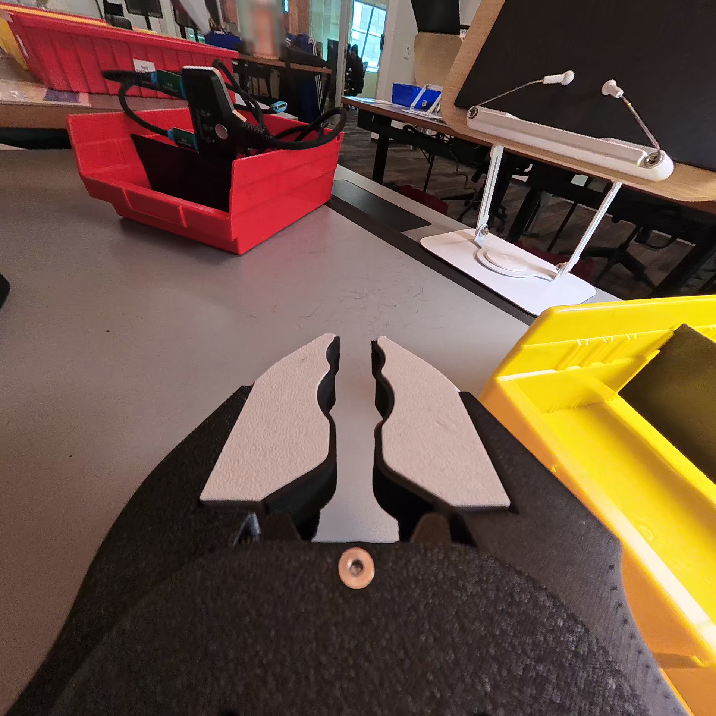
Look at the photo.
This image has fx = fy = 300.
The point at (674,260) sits 266.7 cm from the camera.
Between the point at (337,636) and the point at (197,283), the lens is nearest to the point at (337,636).
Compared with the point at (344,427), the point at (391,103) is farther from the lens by 183.9 cm.
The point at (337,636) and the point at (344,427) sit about 17.4 cm from each other.
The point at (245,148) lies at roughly 36.3 cm from the camera.
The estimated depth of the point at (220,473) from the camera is 6.8 cm.
